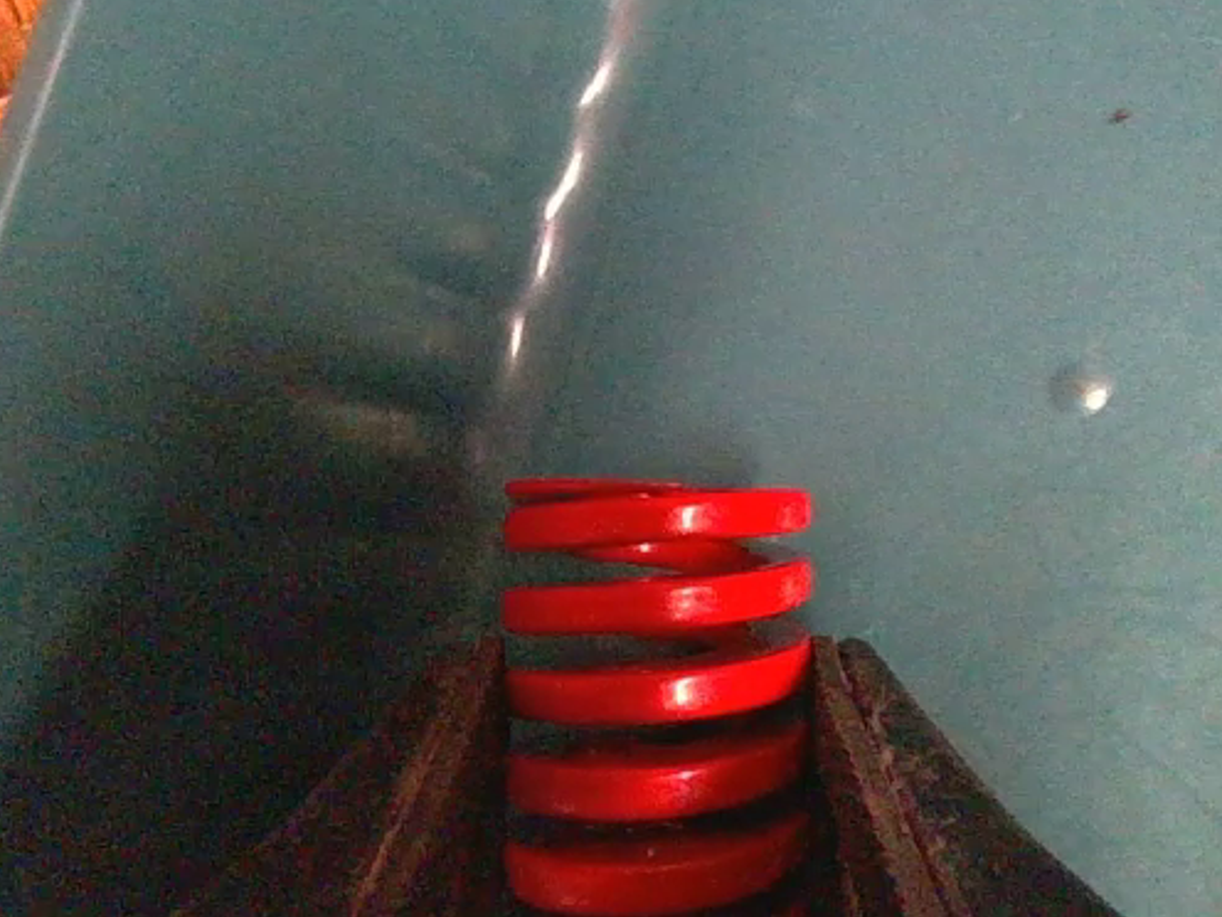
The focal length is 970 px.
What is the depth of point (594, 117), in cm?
12.7
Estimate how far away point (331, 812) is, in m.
0.060
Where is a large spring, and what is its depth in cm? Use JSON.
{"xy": [659, 595], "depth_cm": 7.9}
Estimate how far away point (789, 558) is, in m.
0.095
